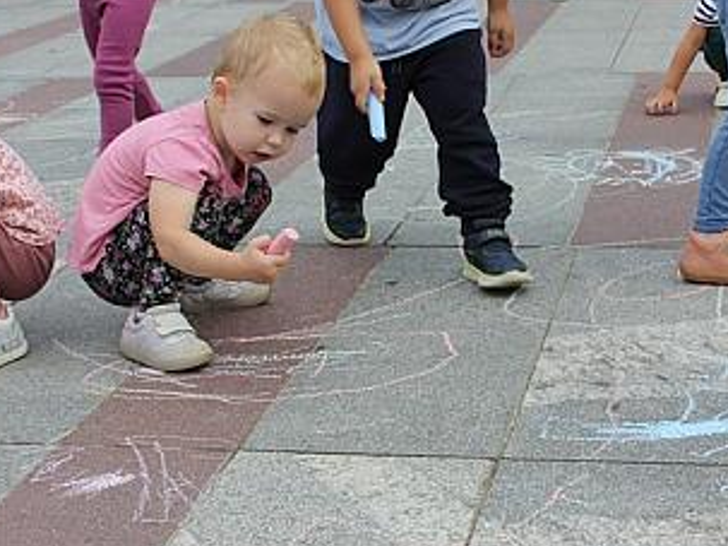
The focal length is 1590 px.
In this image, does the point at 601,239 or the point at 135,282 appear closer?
the point at 135,282

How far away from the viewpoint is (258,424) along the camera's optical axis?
3461 mm

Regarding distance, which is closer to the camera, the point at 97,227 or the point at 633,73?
the point at 97,227

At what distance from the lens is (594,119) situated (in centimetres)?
638

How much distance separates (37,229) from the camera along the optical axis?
4.01 m

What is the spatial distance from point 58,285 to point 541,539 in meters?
2.12

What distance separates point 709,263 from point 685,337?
0.43 meters

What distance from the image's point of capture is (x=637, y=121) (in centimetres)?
632

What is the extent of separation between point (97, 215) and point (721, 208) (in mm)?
1606

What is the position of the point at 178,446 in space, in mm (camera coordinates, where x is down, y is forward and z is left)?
(364, 3373, 388)

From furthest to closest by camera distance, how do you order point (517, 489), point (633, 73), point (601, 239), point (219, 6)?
1. point (219, 6)
2. point (633, 73)
3. point (601, 239)
4. point (517, 489)

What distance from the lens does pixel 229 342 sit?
401cm

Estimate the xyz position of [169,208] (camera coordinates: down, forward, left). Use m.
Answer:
(-0.15, 3.72, 0.45)

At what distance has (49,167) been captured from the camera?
5988 mm

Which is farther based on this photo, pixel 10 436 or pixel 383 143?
pixel 383 143

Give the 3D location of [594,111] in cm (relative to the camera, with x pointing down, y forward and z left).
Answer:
(-66, 652, -95)

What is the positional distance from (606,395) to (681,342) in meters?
0.38

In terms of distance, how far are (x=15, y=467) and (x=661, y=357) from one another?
1480 millimetres

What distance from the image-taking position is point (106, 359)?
12.9ft

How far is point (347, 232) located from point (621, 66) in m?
3.21

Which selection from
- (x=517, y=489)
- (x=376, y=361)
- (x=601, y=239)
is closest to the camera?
(x=517, y=489)

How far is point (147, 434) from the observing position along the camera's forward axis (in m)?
3.44

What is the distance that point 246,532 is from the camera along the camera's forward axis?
2.95 meters
